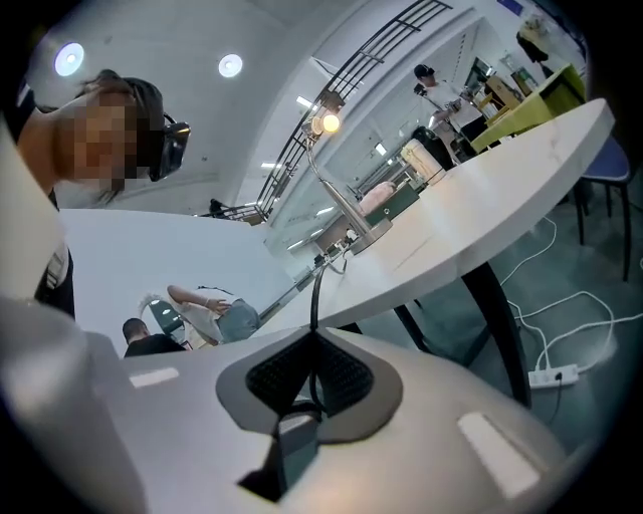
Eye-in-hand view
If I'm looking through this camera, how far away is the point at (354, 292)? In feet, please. I'd say 0.5ft.
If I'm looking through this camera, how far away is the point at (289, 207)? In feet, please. I'd say 12.5ft.
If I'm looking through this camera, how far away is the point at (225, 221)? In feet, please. I'd say 6.7ft.
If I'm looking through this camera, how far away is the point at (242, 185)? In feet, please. I'd say 17.3ft.
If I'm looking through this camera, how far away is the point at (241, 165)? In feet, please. I'd say 14.6ft.
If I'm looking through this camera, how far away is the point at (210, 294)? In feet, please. I'd say 2.8ft.
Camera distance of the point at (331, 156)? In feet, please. Estimated at 9.1ft.
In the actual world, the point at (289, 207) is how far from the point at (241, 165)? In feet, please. It's about 8.8ft.
